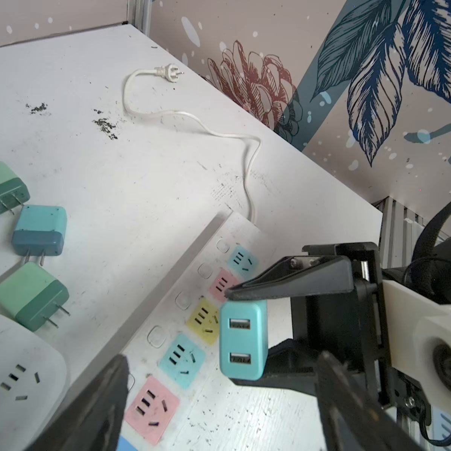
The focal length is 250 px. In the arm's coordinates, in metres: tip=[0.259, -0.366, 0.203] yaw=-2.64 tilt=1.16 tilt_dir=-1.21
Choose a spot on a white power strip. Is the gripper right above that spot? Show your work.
White power strip: pixel (206, 284)
Spot straight below the gripper: (157, 404)
Gap right in the image ≈ 0.038 m
Gap up in the image ≈ 0.105 m
Image right, in the arm's axes = (cos(yaw), sin(yaw)) = (cos(-2.64), sin(-2.64)) = (-0.877, -0.481)
Image up, in the arm's axes = (-sin(yaw), cos(yaw)) = (0.481, -0.877)
Move = gap right × image right + gap up × image up = 0.038 × (-0.877, -0.481) + 0.105 × (0.481, -0.877) = (0.017, -0.110) m
Target = tip + move = (0.259, -0.366) + (0.017, -0.110) = (0.276, -0.476) m
Length of the move = √(0.017² + (-0.110)²) = 0.111 m
Lined up (within 0.02 m)? 0.111 ≥ 0.02, so no
